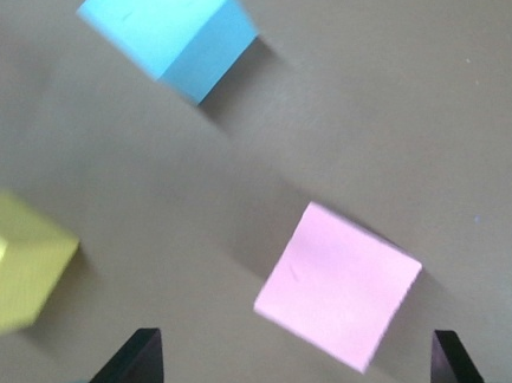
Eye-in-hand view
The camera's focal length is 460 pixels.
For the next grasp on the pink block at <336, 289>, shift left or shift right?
right

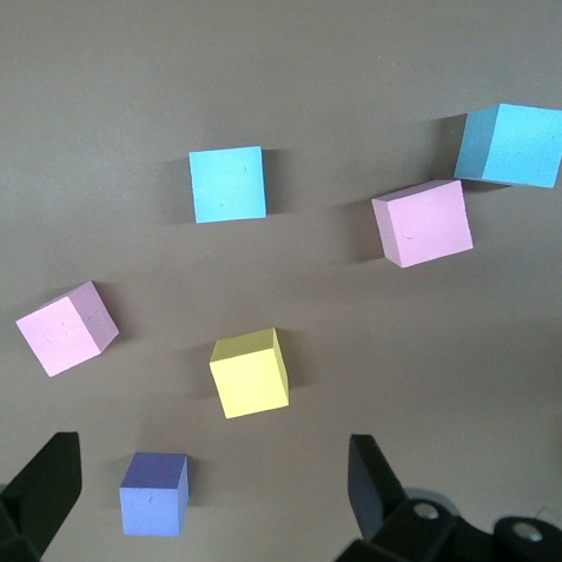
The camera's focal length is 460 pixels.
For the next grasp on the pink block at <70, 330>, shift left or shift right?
left

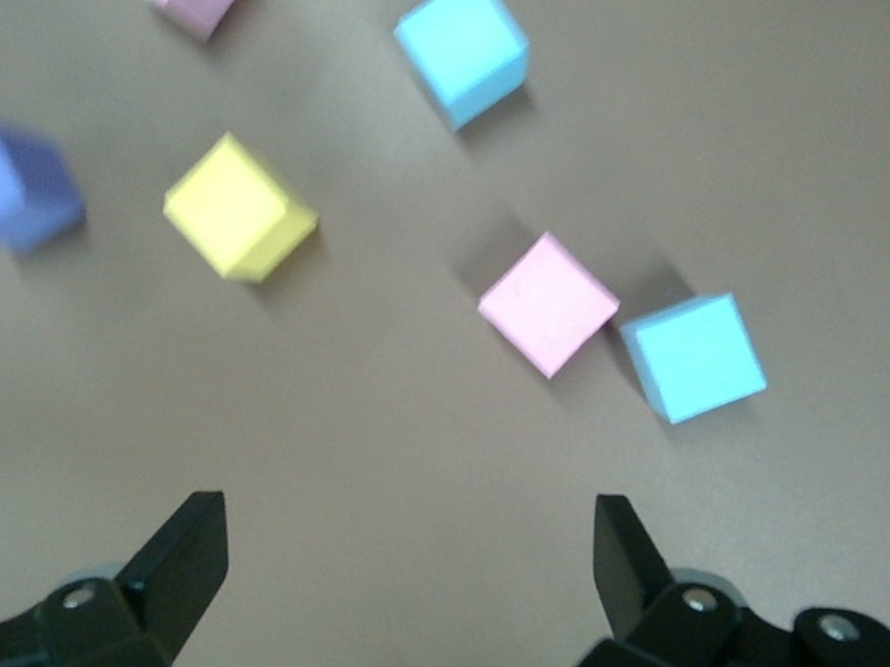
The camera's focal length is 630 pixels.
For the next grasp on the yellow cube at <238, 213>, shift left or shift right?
left

